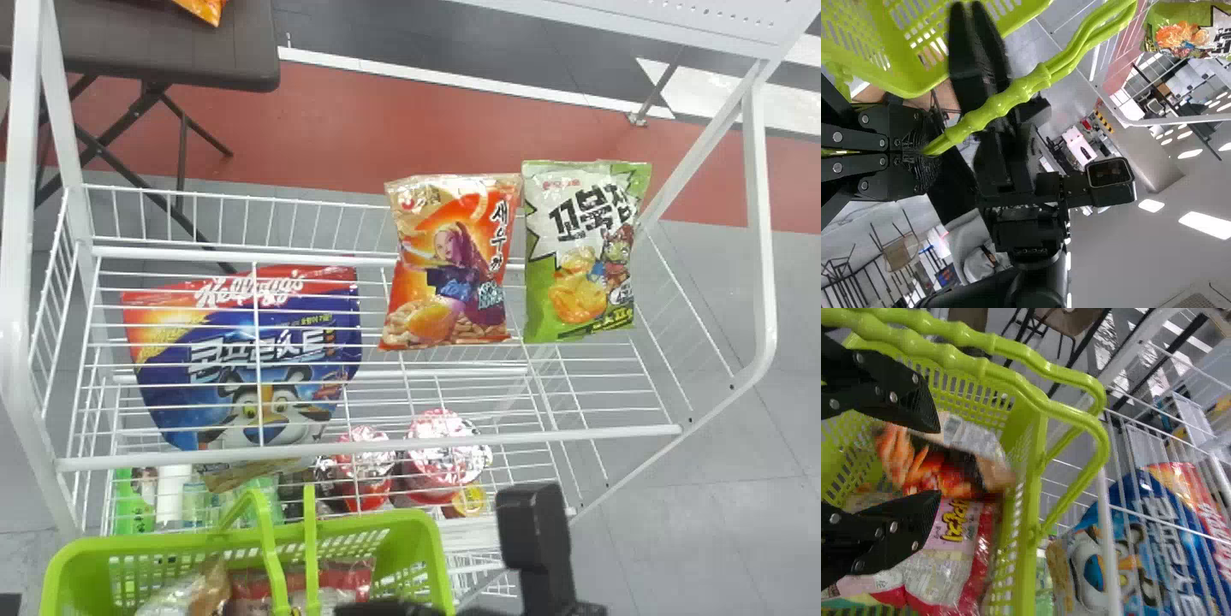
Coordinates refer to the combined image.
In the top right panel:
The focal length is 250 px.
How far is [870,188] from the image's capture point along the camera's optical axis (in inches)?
5.87

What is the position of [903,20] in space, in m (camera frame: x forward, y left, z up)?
(0.323, 0.157, 0.169)

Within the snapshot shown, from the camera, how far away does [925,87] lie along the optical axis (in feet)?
1.08

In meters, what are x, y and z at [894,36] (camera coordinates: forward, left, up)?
(0.317, 0.167, 0.146)

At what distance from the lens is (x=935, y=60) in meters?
0.34

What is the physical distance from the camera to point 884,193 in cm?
15.7

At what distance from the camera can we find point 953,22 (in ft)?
0.58

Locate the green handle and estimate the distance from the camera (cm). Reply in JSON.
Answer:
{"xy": [987, 114], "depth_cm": 16.8}

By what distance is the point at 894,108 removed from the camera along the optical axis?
0.519ft

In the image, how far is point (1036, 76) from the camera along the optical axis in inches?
6.28

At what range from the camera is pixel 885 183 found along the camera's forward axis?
158 mm
